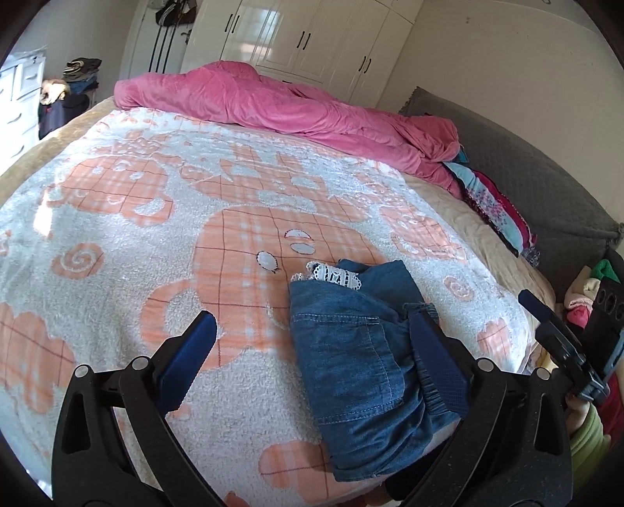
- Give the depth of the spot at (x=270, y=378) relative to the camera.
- 17.9 cm
